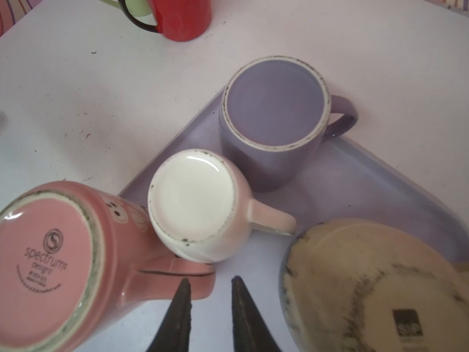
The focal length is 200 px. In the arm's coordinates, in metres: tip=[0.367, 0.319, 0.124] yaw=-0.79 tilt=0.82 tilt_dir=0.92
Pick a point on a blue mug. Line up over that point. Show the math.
Blue mug: pixel (278, 103)
Going straight down, the gripper lands at: (218, 272)
Offset right in the image ≈ 0.051 m
Offset up in the image ≈ 0.107 m
Image right, in the arm's axes = (cos(yaw), sin(yaw)) = (cos(-0.79), sin(-0.79)) = (0.704, -0.710)
Image up, in the arm's axes = (-sin(yaw), cos(yaw)) = (0.710, 0.704)
Move = offset right × image right + offset up × image up = 0.051 × (0.704, -0.710) + 0.107 × (0.710, 0.704) = (0.112, 0.039) m
Goal = tip + move = (0.367, 0.319) + (0.112, 0.039) = (0.479, 0.358) m
Length of the move = √(0.112² + 0.039²) = 0.119 m
Lined up before moving (within 0.02 m)? 0.119 ≥ 0.02, so no
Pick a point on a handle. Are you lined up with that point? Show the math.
Handle: pixel (337, 130)
Going straight down, the gripper lands at: (218, 272)
Offset right in the image ≈ 0.118 m
Offset up in the image ≈ 0.117 m
Image right, in the arm's axes = (cos(yaw), sin(yaw)) = (cos(-0.79), sin(-0.79)) = (0.704, -0.710)
Image up, in the arm's axes = (-sin(yaw), cos(yaw)) = (0.710, 0.704)
Move = offset right × image right + offset up × image up = 0.118 × (0.704, -0.710) + 0.117 × (0.710, 0.704) = (0.166, -0.001) m
Goal = tip + move = (0.367, 0.319) + (0.166, -0.001) = (0.533, 0.318) m
Length of the move = √(0.166² + (-0.001)²) = 0.166 m
Lined up (within 0.02 m)? 0.166 ≥ 0.02, so no
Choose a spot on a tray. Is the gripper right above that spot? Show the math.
Tray: pixel (347, 185)
Going straight down, the gripper lands at: (218, 272)
Offset right in the image ≈ 0.128 m
Offset up in the image ≈ 0.071 m
Image right, in the arm's axes = (cos(yaw), sin(yaw)) = (cos(-0.79), sin(-0.79)) = (0.704, -0.710)
Image up, in the arm's axes = (-sin(yaw), cos(yaw)) = (0.710, 0.704)
Move = offset right × image right + offset up × image up = 0.128 × (0.704, -0.710) + 0.071 × (0.710, 0.704) = (0.141, -0.041) m
Goal = tip + move = (0.367, 0.319) + (0.141, -0.041) = (0.508, 0.278) m
Length of the move = √(0.141² + (-0.041)²) = 0.147 m
Lined up (within 0.02 m)? 0.147 ≥ 0.02, so no
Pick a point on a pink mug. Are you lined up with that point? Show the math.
Pink mug: pixel (71, 259)
Going straight down, the gripper lands at: (218, 272)
Offset right in the image ≈ -0.068 m
Offset up in the image ≈ 0.012 m
Image right, in the arm's axes = (cos(yaw), sin(yaw)) = (cos(-0.79), sin(-0.79)) = (0.704, -0.710)
Image up, in the arm's axes = (-sin(yaw), cos(yaw)) = (0.710, 0.704)
Move = offset right × image right + offset up × image up = -0.068 × (0.704, -0.710) + 0.012 × (0.710, 0.704) = (-0.039, 0.057) m
Goal = tip + move = (0.367, 0.319) + (-0.039, 0.057) = (0.328, 0.376) m
Length of the move = √((-0.039)² + 0.057²) = 0.069 m
Lined up (within 0.02 m)? 0.069 ≥ 0.02, so no
